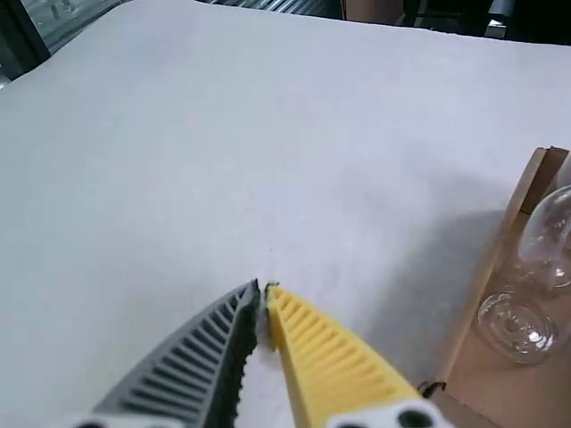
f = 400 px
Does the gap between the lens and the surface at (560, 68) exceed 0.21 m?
Yes
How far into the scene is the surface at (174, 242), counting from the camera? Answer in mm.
That's 272 mm.
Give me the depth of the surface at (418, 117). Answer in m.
Approximately 0.325 m.
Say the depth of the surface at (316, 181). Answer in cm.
It's roughly 29.4 cm from the lens.
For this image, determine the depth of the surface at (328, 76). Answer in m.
About 0.370 m.
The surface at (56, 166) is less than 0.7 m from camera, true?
Yes
